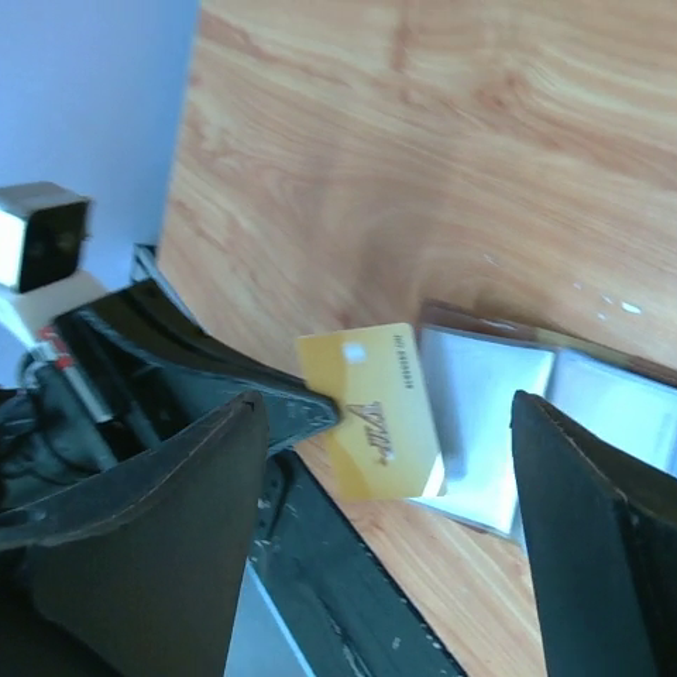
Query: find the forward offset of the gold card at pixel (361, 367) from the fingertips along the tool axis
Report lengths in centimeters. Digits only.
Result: 8
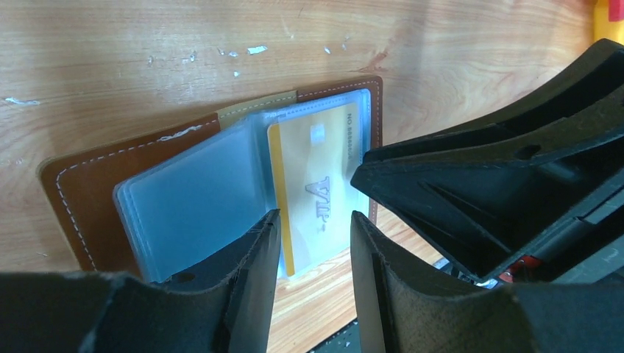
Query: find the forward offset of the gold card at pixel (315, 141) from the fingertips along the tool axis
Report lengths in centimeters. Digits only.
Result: 3
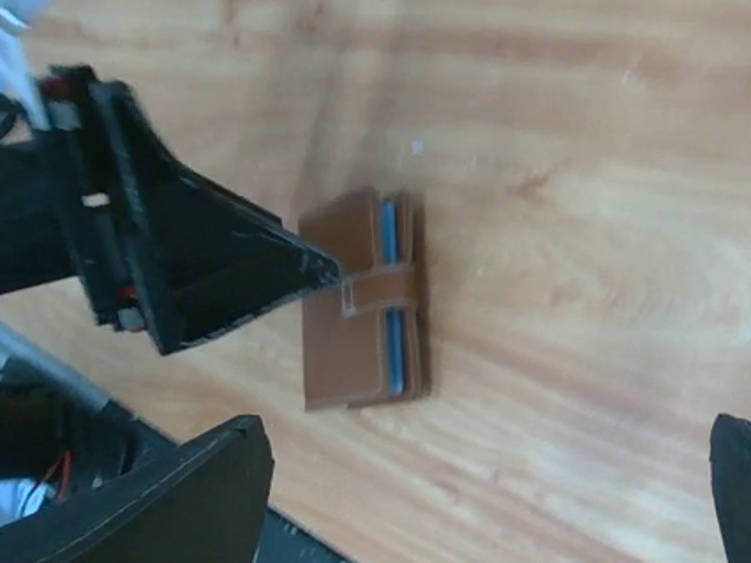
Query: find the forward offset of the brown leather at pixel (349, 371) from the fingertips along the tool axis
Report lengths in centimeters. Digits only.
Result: 14
